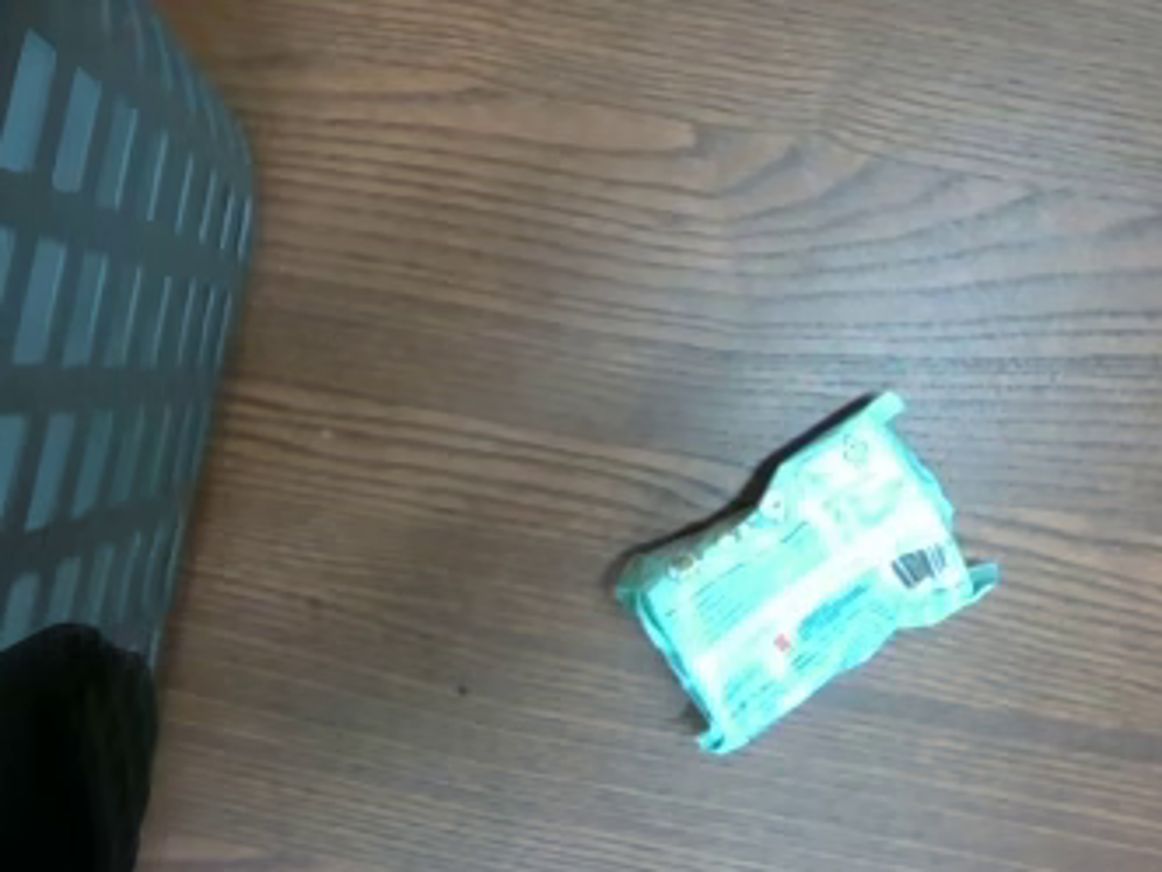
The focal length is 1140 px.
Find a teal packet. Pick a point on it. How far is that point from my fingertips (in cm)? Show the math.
Where the fingertips would meet: pixel (668, 697), depth ≈ 9.5 cm
Teal packet: pixel (778, 593), depth ≈ 38.5 cm
Forward = object depth - fingertip depth = 38.5 - 9.5 = 29.0 cm
Right of the fingertips ≈ 3.4 cm
Down from the fingertips ≈ 6.7 cm
Distance = sqrt(forward^2 + right^2 + down^2) = sqrt(29.0^2 + 3.4^2 + 6.7^2) = 30.0 cm
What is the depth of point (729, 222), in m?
0.425
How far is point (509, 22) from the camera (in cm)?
42.9
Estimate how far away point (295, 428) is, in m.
0.411
